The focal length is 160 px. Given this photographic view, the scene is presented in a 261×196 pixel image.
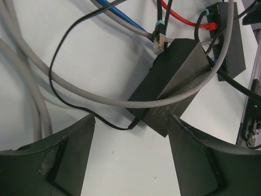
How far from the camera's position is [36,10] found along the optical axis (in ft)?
0.463

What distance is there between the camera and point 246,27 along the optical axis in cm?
46.9

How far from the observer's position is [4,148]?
0.126 m

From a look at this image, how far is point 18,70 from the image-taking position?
131mm

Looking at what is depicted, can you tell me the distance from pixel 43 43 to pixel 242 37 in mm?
518

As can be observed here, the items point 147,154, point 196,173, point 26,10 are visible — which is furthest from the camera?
point 147,154

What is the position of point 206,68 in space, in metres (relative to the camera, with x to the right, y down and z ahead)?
(0.089, -0.033, 0.189)

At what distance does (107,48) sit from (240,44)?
1.124 feet

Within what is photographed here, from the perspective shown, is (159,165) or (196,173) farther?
(159,165)

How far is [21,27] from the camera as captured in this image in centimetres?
13.4

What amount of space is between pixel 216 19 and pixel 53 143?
14.03 inches

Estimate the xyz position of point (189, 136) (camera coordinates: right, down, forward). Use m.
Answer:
(0.033, 0.024, 0.092)

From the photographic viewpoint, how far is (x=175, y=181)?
0.259 metres

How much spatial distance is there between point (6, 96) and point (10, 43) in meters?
0.044

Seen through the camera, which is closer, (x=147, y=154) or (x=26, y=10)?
(x=26, y=10)

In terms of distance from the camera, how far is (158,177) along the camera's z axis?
23.5 centimetres

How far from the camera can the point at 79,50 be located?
164mm
